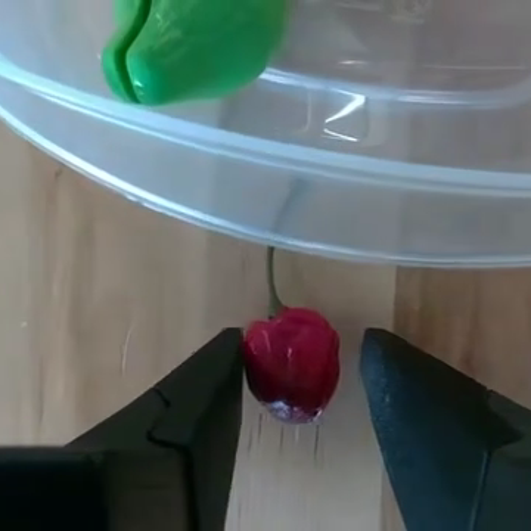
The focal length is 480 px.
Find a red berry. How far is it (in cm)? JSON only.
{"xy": [289, 345], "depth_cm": 9.5}
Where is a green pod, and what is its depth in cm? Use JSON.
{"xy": [192, 46], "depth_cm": 7.2}
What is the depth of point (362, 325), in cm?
10.7
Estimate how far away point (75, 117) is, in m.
0.104
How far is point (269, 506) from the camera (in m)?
0.109
